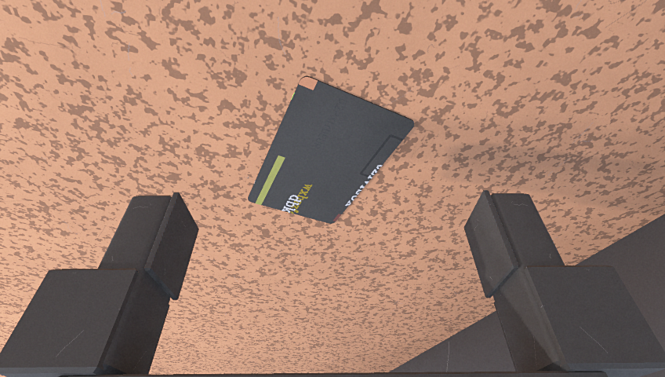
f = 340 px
**What's the z-distance of the card at [325, 151] from the camera (cm)?**
16.0

**The point at [303, 1] or the point at [326, 339], which one's closer?**
point at [303, 1]

**Which one's nearer, the point at [444, 54] or the point at [646, 143]?**
point at [444, 54]

